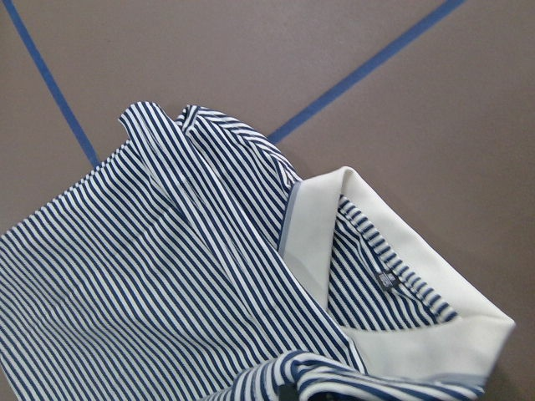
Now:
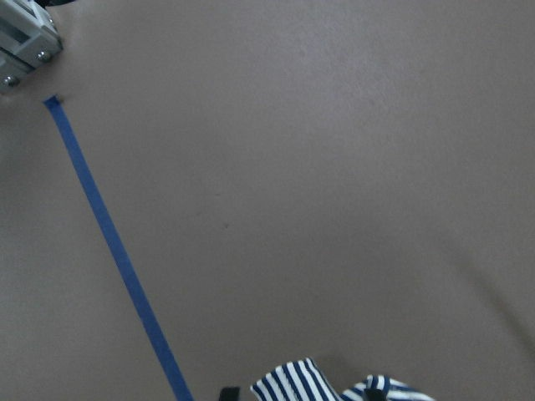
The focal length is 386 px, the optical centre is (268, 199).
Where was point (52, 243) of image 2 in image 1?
[1, 77]
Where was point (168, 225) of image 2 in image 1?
[75, 52]
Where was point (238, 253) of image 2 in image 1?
[117, 60]
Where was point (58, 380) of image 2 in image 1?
[9, 158]
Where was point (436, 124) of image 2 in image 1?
out of view
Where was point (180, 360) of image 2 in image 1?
[84, 129]
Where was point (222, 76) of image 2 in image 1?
out of view
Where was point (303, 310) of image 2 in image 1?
[156, 85]
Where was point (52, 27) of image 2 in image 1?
out of view
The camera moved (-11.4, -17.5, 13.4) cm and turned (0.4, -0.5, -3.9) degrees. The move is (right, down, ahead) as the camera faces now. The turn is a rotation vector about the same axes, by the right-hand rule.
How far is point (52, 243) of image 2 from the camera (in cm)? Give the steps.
In image 1: (1, 77)
Lens distortion: small
Without the rotation = (1, 77) rotated by (-0.4, 0.5, 3.9) degrees = (15, 63)
Shift in y = 63 − 243 = -180 px
Pixels from centre = 63 − 199 = -136 px
Depth = (focal length × move down − pixels from centre × move ahead) / shift = (386 × (-17.5) − (-136) × 13.4) / (-180) = (-6755 − (-1822.4)) / (-180) = -4932.6 / (-180) = 27.4 cm
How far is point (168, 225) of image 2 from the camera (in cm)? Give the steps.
In image 1: (75, 52)
Lens distortion: small
Without the rotation = (75, 52) rotated by (-0.4, 0.5, 3.9) degrees = (90, 43)
Shift in y = 43 − 225 = -182 px
Pixels from centre = 43 − 199 = -156 px
Depth = (focal length × move down − pixels from centre × move ahead) / shift = (386 × (-17.5) − (-156) × 13.4) / (-182) = (-6755 − (-2090.4)) / (-182) = -4664.6 / (-182) = 25.6 cm
